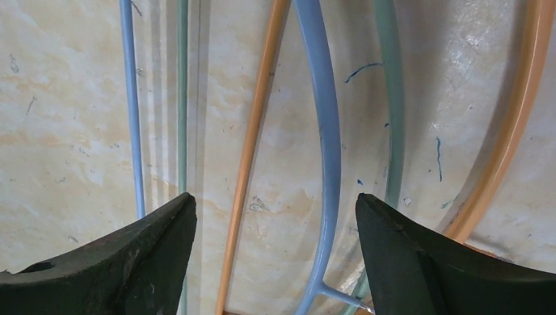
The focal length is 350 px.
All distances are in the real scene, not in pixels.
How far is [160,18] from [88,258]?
0.113 metres

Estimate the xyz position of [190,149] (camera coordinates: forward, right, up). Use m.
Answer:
(0.193, -0.048, 0.004)

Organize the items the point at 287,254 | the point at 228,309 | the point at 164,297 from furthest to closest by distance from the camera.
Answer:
the point at 228,309
the point at 287,254
the point at 164,297

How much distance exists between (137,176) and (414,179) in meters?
0.160

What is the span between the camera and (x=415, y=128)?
0.500 feet

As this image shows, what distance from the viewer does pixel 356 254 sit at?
20.6 cm

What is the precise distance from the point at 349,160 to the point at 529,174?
7.9cm

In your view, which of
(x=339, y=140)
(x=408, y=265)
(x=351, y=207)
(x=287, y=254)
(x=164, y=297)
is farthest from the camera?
(x=287, y=254)

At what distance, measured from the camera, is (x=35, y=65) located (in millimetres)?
189

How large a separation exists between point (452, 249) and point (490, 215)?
0.335 ft

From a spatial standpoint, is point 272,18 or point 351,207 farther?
point 351,207

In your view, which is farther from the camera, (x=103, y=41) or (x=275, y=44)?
(x=103, y=41)

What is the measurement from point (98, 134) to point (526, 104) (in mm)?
215

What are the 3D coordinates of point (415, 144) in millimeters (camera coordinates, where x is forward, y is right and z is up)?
(157, 63, 6)

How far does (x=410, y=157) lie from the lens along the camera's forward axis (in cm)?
16.1

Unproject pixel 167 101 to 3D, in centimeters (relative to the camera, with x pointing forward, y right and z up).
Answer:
(17.9, -5.6, 2.9)

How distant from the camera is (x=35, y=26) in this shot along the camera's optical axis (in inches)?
6.85

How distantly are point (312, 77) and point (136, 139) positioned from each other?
0.111 m

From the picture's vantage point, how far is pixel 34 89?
199mm

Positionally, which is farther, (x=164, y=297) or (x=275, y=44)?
(x=275, y=44)

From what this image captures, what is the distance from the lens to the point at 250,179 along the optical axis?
195 mm

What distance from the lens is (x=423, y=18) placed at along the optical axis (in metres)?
0.127

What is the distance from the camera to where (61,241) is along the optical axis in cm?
28.5
